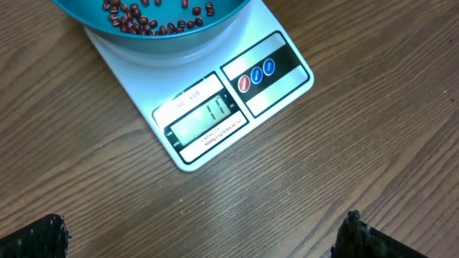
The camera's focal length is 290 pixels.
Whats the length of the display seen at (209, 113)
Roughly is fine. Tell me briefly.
close to 5 centimeters
